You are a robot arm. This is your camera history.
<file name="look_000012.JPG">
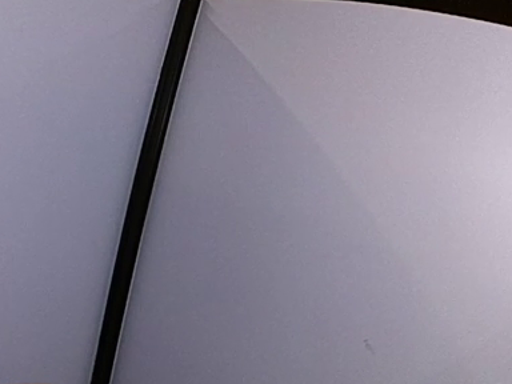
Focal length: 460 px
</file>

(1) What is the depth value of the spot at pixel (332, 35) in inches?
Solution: 29.7 inches
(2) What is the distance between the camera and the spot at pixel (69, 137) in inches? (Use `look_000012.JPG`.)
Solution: 28.5 inches
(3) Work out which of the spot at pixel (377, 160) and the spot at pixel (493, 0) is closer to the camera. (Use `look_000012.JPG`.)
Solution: the spot at pixel (377, 160)
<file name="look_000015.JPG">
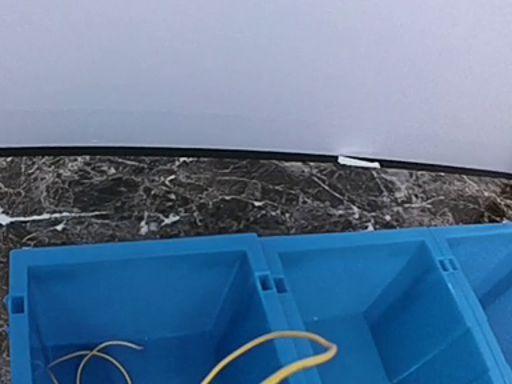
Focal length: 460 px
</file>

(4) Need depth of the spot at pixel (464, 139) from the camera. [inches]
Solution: 25.6 inches
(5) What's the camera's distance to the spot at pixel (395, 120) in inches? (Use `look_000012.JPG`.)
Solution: 27.5 inches
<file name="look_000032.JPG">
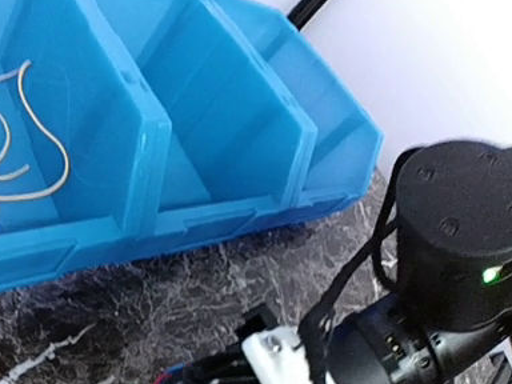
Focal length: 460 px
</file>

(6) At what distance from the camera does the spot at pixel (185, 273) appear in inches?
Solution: 13.1 inches
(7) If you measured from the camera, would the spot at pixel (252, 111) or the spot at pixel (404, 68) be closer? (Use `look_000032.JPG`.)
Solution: the spot at pixel (252, 111)
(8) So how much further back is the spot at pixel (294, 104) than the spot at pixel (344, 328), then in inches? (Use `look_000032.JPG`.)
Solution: 6.1 inches
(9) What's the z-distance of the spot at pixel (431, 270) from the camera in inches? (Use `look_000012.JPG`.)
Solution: 25.8 inches
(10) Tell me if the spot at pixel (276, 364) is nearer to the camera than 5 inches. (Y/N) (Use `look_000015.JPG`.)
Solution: N
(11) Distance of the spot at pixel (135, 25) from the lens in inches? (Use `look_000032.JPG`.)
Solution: 16.1 inches
